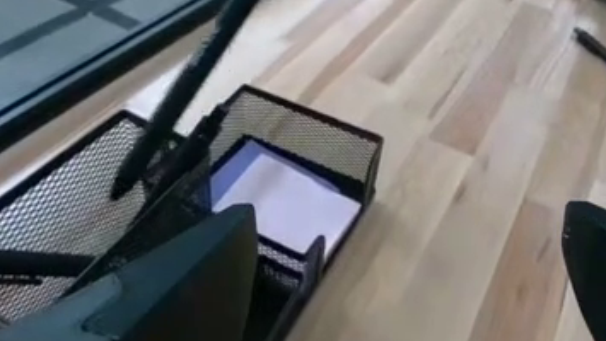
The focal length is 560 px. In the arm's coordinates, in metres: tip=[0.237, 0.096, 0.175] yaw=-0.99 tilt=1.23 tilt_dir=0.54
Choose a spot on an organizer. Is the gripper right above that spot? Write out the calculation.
Organizer: pixel (70, 232)
Where the gripper would land: below the picture
Offset right in the picture ≈ -0.129 m
Offset up in the picture ≈ 0.087 m
Picture right, in the arm's axes = (cos(yaw), sin(yaw)) = (cos(-0.99), sin(-0.99)) = (0.549, -0.836)
Picture up, in the arm's axes = (-sin(yaw), cos(yaw)) = (0.836, 0.549)
Move = offset right × picture right + offset up × picture up = -0.129 × (0.549, -0.836) + 0.087 × (0.836, 0.549) = (0.002, 0.156) m
Target = tip + move = (0.237, 0.096) + (0.002, 0.156) = (0.239, 0.252) m
Length of the move = √(0.002² + 0.156²) = 0.156 m
Lined up (within 0.02 m)? 0.156 ≥ 0.02, so no
